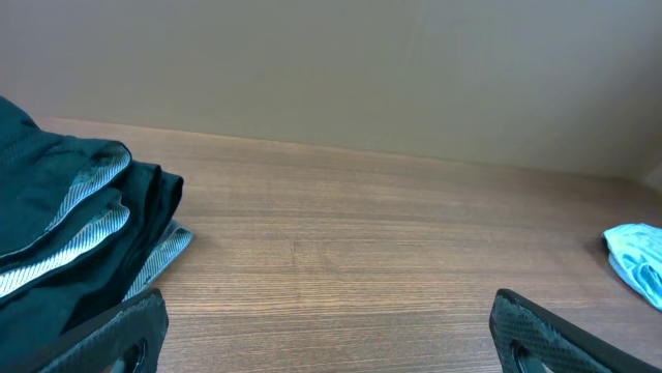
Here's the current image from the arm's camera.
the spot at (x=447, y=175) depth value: 63.3 cm
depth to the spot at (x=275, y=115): 58.8 cm
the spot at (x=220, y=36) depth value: 50.4 cm
